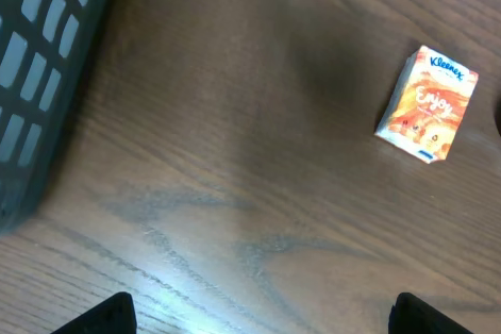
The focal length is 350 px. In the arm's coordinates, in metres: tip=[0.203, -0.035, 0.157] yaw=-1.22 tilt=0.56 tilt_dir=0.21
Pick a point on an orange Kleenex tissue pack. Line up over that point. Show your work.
Orange Kleenex tissue pack: pixel (418, 127)
Going straight down, the gripper lands at: (238, 255)
Gap right in the image ≈ 0.127 m
Gap up in the image ≈ 0.095 m
Image right, in the arm's axes = (cos(yaw), sin(yaw)) = (cos(-1.22), sin(-1.22)) = (0.344, -0.939)
Image up, in the arm's axes = (-sin(yaw), cos(yaw)) = (0.939, 0.344)
Move = gap right × image right + gap up × image up = 0.127 × (0.344, -0.939) + 0.095 × (0.939, 0.344) = (0.133, -0.087) m
Goal = tip + move = (0.203, -0.035) + (0.133, -0.087) = (0.336, -0.122) m
Distance to move = √(0.133² + (-0.087)²) = 0.159 m
Lined up before moving (within 0.02 m)? 0.159 ≥ 0.02, so no
